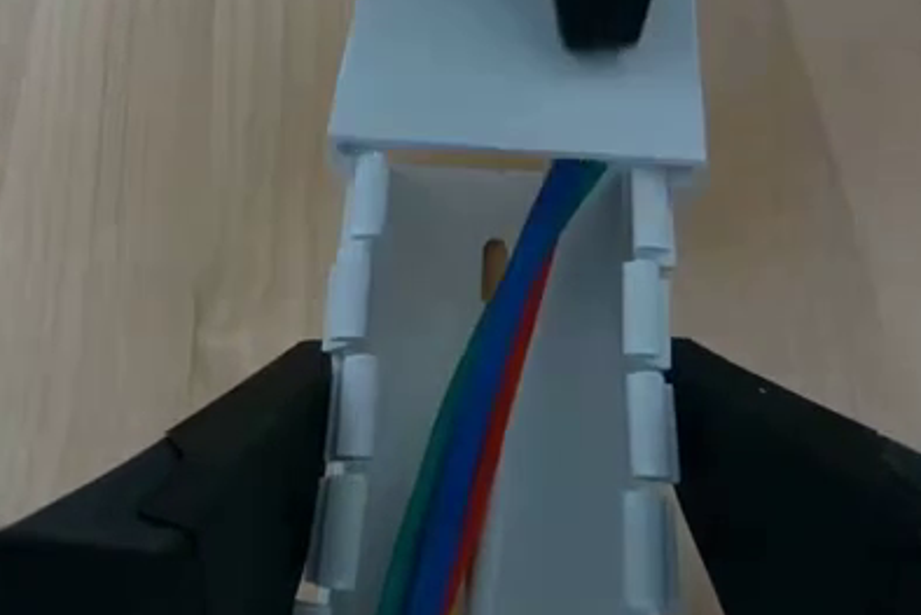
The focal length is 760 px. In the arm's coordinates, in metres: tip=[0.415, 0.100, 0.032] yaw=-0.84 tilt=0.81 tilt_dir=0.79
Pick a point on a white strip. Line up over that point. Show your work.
White strip: at (361, 363)
Spot straight below the gripper: (504, 373)
Error right in the image ≈ -0.018 m
Error up in the image ≈ -0.003 m
Image right, in the arm's axes = (cos(yaw), sin(yaw)) = (cos(-0.84), sin(-0.84)) = (0.667, -0.745)
Image up, in the arm's axes = (-sin(yaw), cos(yaw)) = (0.745, 0.667)
Move = error right · image right + error up · image up = -0.018 · (0.667, -0.745) + (-0.003) · (0.745, 0.667) = (-0.014, 0.011) m
Goal = tip + move = (0.415, 0.100) + (-0.014, 0.011) = (0.401, 0.111) m
Distance to move = √((-0.014)² + 0.011²) = 0.018 m
Lined up already (within 0.02 m)? 0.018 < 0.02, so yes
